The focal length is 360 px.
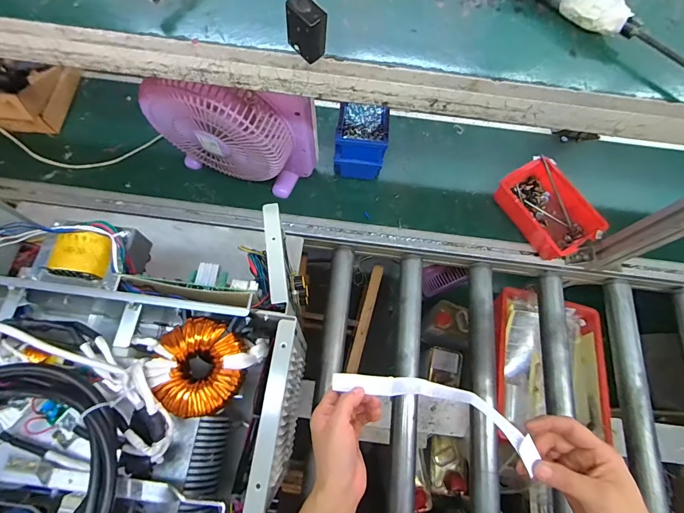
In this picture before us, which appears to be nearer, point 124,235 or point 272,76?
point 272,76

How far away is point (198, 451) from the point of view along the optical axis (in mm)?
467

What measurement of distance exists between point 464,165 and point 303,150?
415 mm

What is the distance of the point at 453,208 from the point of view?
79.5cm

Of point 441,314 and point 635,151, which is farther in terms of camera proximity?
point 441,314

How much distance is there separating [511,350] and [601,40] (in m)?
0.67

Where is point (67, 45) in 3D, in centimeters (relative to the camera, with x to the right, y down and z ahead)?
(-32.5, -25.0, 42.8)

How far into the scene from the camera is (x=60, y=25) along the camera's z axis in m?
0.41

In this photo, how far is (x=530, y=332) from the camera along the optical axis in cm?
86.9

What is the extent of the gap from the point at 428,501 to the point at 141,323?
0.89 m

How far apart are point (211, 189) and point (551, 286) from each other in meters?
0.75

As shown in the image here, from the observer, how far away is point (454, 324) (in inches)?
46.90

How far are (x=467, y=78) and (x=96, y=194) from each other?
0.78 metres

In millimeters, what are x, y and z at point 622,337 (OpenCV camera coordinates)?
(571, 165, 739)

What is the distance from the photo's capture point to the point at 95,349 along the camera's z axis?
1.469 ft

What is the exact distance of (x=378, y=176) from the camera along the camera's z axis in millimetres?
832

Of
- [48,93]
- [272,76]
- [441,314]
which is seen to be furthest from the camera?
[441,314]

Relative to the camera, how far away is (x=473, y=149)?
884 millimetres

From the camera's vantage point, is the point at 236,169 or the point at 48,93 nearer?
the point at 236,169

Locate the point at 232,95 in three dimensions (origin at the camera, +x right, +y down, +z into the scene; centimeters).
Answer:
(-16.9, -24.8, 55.5)

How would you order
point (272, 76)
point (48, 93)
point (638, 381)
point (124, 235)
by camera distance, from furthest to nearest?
point (48, 93) > point (638, 381) > point (124, 235) > point (272, 76)

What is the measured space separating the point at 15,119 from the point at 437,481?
1.36 m

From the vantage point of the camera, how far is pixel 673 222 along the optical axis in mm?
578
